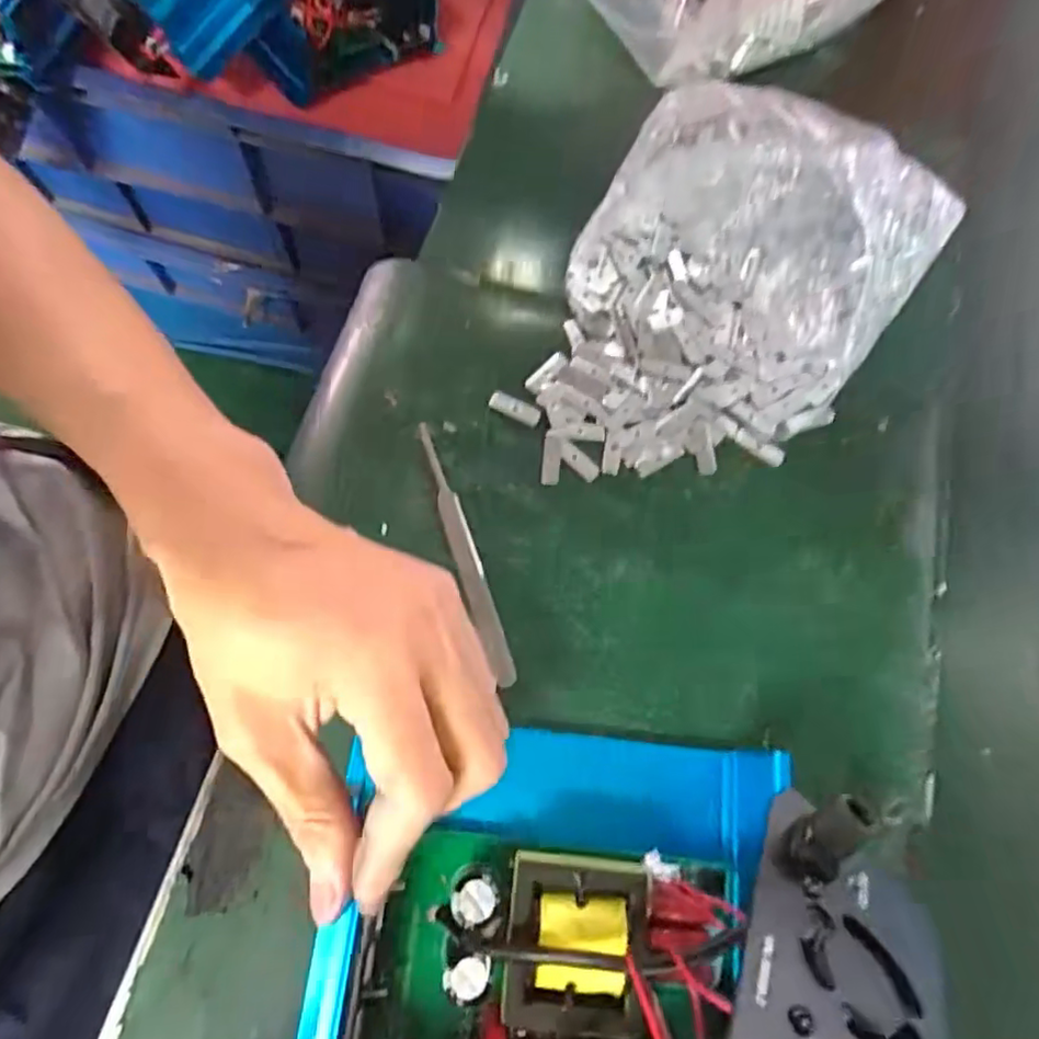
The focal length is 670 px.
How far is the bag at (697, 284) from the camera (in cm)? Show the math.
Edge pixels: (796, 93), (542, 484)
Actual size parallel to the image plane ≈ 23.0 cm
Apparent size = √((796 − 542)² + (484 − 93)²) = 466 px
Depth = focal length × actual size ÷ apparent size = 670 × 23.0 ÷ 466 = 33.1 cm
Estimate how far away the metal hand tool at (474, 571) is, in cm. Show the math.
Edge pixels: (419, 422), (508, 688)
Actual size parallel to the image plane ≈ 12.3 cm
Apparent size = √((508 − 419)² + (688 − 422)²) = 280 px
Depth = focal length × actual size ÷ apparent size = 670 × 12.3 ÷ 280 = 29.4 cm
